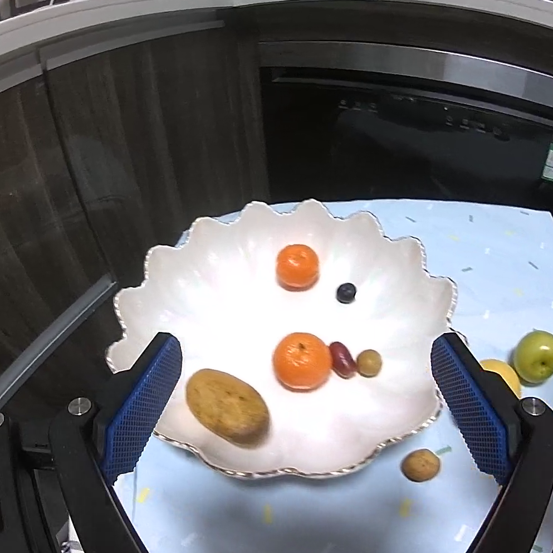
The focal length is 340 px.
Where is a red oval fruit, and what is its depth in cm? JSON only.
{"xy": [341, 359], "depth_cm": 26.7}
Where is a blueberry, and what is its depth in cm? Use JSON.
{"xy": [346, 291], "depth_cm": 33.3}
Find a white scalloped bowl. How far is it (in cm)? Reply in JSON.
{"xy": [210, 287], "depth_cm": 33.4}
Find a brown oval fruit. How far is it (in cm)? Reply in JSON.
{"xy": [227, 406], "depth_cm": 21.0}
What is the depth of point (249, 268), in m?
0.36
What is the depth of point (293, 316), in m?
0.33
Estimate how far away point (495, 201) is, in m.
0.54
